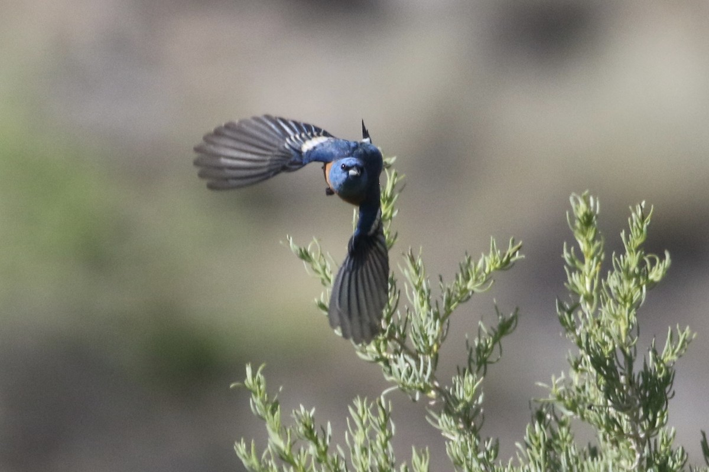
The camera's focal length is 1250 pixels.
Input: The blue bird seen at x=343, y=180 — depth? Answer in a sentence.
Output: From where the picture was taken, the blue bird seen at x=343, y=180 is about 693 mm away.
